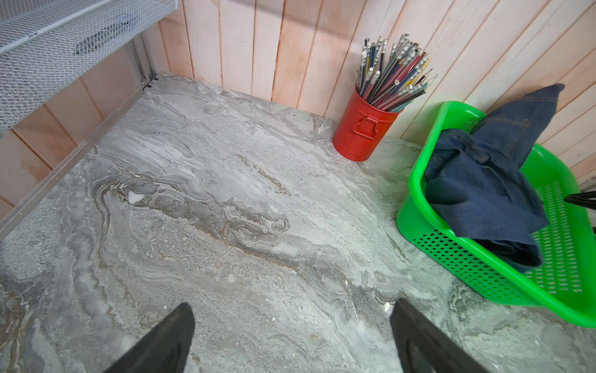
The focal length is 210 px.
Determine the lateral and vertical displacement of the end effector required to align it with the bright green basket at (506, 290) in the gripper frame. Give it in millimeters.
right 303 / down 157
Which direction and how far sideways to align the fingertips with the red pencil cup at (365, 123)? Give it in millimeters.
right 135
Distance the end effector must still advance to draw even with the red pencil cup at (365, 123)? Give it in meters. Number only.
0.319
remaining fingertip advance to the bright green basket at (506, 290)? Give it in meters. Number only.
0.138
